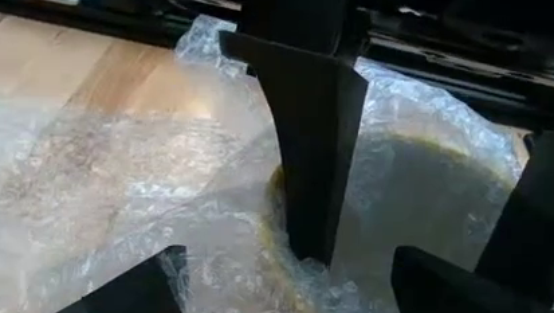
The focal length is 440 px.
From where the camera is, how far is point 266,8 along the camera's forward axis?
0.363ft

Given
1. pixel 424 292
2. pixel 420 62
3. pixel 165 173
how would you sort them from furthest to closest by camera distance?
pixel 420 62
pixel 165 173
pixel 424 292

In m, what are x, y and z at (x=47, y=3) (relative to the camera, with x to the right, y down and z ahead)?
(-0.190, -0.126, 0.359)

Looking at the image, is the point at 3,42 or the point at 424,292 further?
the point at 3,42

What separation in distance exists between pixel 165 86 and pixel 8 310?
0.186 metres

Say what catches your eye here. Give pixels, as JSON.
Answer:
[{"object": "mug", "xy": [415, 215]}]

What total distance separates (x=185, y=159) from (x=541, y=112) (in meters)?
0.286

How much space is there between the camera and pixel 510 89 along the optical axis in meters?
0.376

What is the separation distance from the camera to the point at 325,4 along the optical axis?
107 millimetres

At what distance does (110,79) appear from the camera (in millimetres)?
312

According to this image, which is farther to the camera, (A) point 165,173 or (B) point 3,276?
(A) point 165,173

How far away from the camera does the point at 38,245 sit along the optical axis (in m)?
0.208

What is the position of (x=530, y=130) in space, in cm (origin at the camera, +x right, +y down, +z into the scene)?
(20.2, -2.0, 35.7)

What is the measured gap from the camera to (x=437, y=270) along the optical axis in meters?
0.089

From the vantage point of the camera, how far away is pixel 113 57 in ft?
1.095

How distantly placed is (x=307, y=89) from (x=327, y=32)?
14 mm

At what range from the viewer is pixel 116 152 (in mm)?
263

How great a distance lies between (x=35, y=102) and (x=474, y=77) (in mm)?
349
